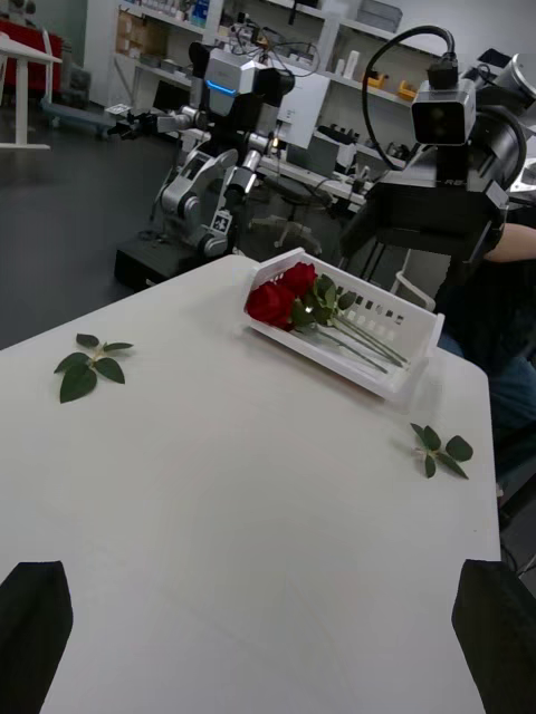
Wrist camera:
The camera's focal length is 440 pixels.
The spot at 75,250 and the red flowers at 283,299 sit about 2262 mm from each other.
Looking at the spot at 283,153 and the red flowers at 283,299, the one further back is the spot at 283,153.
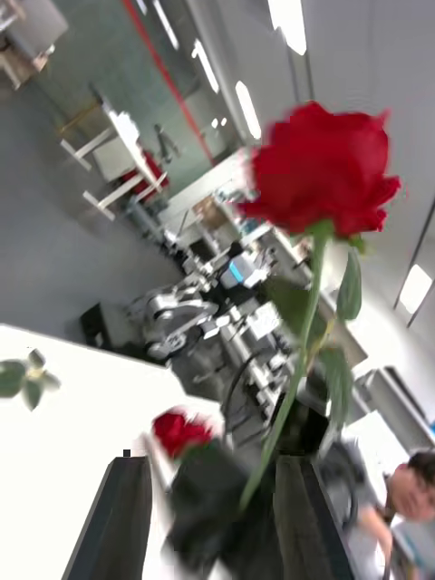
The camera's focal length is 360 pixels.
The spot at 80,223 and the spot at 222,75 sit about 3811 mm from each other.
Looking at the spot at 128,217 and the spot at 406,17, the one further back is the spot at 128,217.
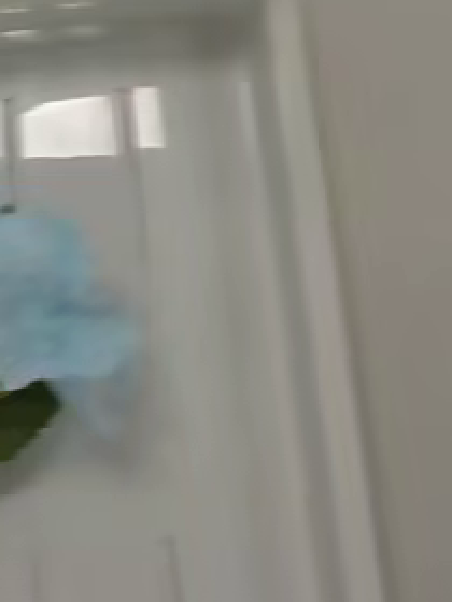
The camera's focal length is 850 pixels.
The box at 300,241 and the spot at 323,547 sit about 114 mm from each other.
